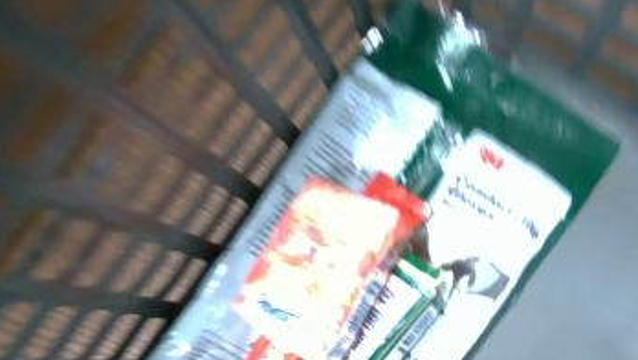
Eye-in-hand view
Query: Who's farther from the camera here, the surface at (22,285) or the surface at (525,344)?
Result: The surface at (525,344), I'd say.
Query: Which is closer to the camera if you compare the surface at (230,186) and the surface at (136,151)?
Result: The surface at (136,151) is closer to the camera.
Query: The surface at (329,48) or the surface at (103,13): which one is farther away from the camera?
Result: The more distant is the surface at (329,48).
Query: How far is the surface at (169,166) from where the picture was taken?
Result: Its depth is about 235 millimeters.
